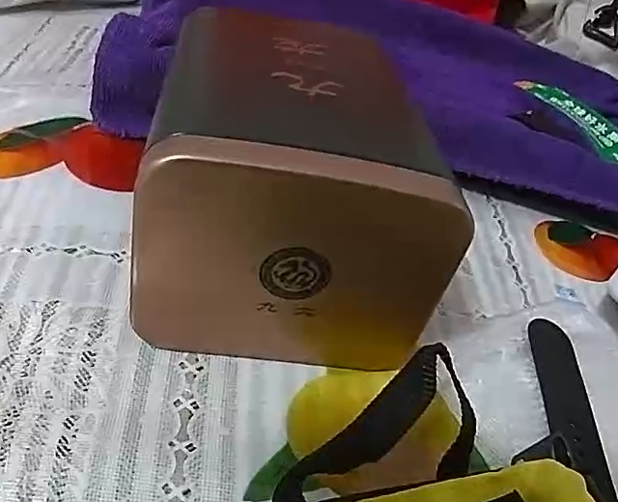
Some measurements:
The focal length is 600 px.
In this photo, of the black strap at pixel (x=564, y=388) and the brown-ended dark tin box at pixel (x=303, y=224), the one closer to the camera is the brown-ended dark tin box.
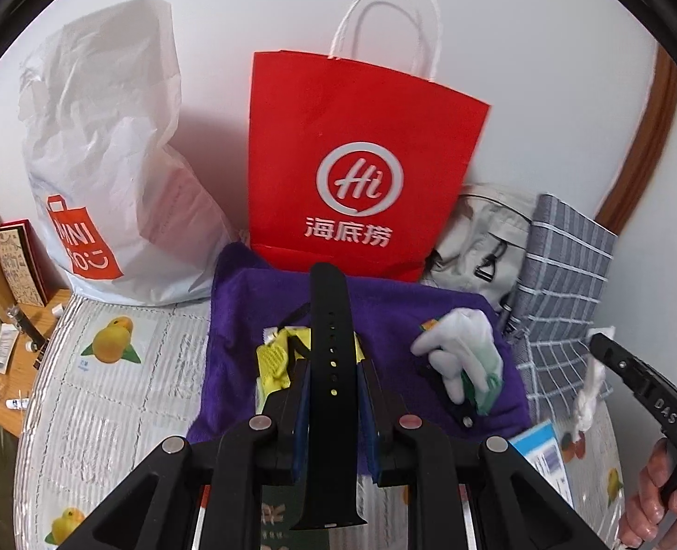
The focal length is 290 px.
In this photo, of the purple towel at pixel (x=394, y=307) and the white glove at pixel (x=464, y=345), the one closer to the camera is the white glove.
